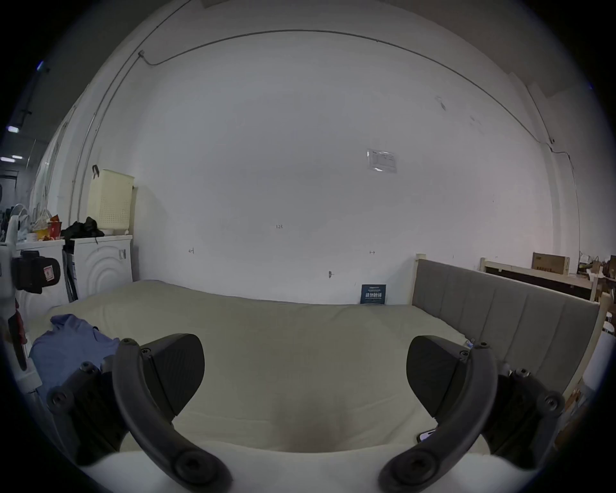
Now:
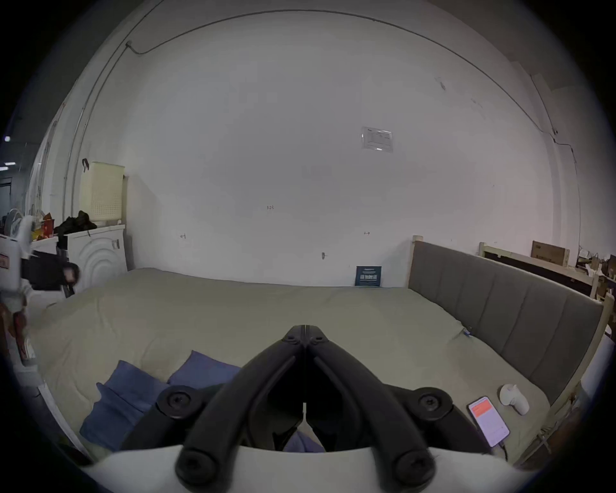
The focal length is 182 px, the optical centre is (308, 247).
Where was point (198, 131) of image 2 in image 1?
[209, 148]
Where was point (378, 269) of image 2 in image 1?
[383, 287]
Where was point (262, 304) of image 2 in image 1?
[272, 320]
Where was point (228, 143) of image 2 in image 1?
[239, 162]
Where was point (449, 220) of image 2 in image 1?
[450, 238]
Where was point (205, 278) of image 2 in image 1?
[212, 293]
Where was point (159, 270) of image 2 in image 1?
[165, 283]
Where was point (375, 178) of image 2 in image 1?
[380, 199]
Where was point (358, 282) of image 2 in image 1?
[363, 300]
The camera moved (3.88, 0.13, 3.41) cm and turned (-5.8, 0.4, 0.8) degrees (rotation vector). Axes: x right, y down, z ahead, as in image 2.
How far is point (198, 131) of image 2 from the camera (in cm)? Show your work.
Match in image 1: (209, 148)
Lens distortion: too large to triangulate
Estimated depth ~ 95.6 cm
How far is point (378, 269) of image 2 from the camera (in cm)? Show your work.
Match in image 1: (383, 287)
Lens distortion: small
Without the rotation = (383, 287) rotated by (5.8, -0.4, -0.8) degrees = (381, 267)
Disparity in x = 381 - 378 = 3 px, too small to triangulate
Estimated depth ~ 115.0 cm
